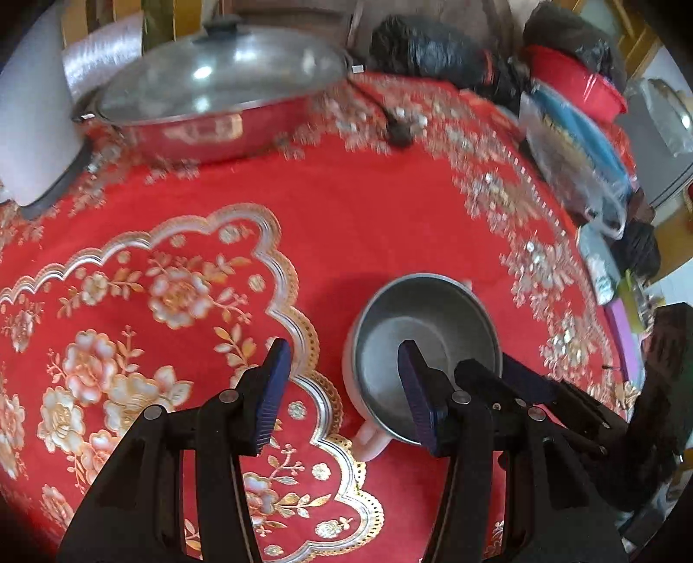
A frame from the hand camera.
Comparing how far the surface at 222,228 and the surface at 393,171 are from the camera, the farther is the surface at 393,171.
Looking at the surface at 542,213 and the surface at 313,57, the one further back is the surface at 542,213.
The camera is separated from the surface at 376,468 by 15 cm.
